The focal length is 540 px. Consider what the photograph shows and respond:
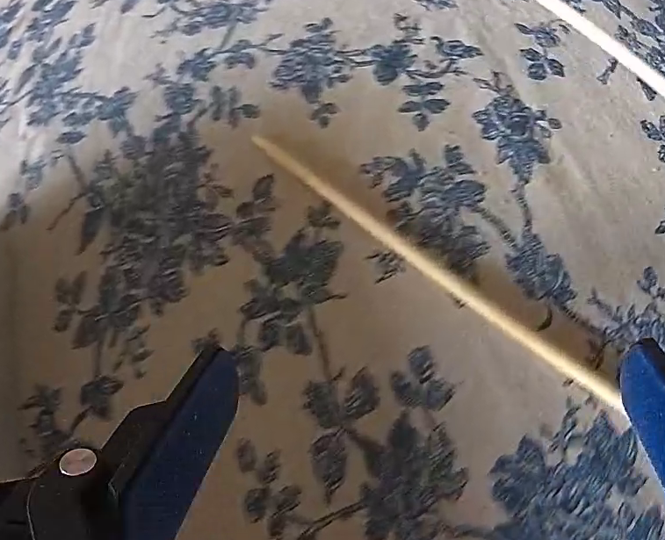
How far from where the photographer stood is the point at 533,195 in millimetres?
172

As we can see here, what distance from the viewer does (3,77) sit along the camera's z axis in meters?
0.249

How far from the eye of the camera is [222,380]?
11.4 centimetres

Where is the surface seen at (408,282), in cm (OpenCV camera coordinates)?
(2.4, 0.4, 16.7)

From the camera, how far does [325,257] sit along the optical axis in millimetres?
175

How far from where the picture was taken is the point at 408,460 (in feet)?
0.476

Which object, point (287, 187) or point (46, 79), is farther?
point (46, 79)

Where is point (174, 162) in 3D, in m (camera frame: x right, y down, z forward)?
(-0.062, -0.040, 0.201)

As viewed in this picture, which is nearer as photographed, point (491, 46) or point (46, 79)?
point (491, 46)

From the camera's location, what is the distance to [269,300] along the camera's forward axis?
6.75 inches

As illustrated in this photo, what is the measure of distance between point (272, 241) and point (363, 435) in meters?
0.070

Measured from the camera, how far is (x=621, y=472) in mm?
131

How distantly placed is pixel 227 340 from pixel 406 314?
0.186 feet

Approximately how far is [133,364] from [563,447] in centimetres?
13.5

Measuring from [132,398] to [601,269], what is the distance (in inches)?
6.17

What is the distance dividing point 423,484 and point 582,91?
156 mm

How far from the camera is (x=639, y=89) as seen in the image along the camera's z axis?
0.183 m

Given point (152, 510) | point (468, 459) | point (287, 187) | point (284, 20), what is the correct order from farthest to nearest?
1. point (284, 20)
2. point (287, 187)
3. point (468, 459)
4. point (152, 510)

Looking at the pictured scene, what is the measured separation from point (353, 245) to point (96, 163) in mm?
117

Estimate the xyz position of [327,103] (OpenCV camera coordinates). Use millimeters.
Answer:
(-3, -64, 201)

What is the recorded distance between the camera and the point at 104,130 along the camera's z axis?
21.5cm

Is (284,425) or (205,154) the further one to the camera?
(205,154)

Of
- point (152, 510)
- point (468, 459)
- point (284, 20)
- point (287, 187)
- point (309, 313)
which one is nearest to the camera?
point (152, 510)
